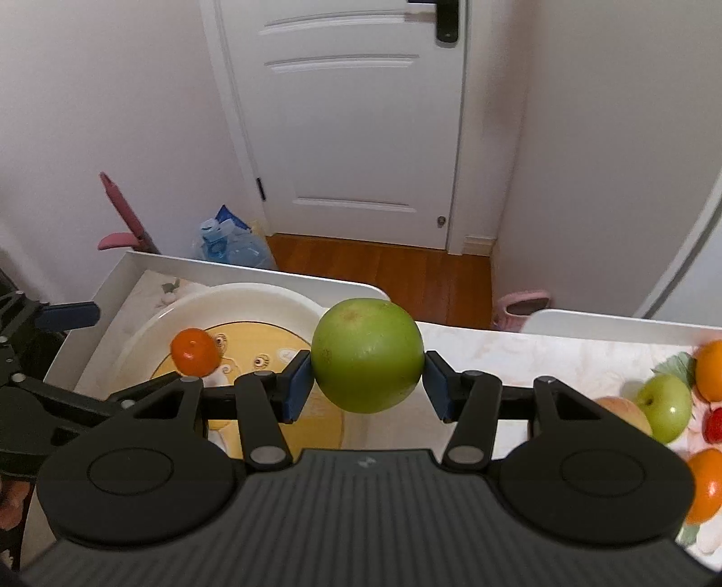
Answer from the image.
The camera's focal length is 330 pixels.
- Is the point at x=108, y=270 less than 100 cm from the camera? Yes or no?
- Yes.
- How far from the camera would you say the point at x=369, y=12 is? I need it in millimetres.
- 728 mm.
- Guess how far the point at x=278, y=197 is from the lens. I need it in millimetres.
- 1324 mm.
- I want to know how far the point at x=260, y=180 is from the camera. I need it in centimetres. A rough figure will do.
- 127 cm.
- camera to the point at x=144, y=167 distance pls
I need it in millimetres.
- 741 mm.
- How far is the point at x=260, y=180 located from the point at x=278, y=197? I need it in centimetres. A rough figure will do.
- 11 cm.
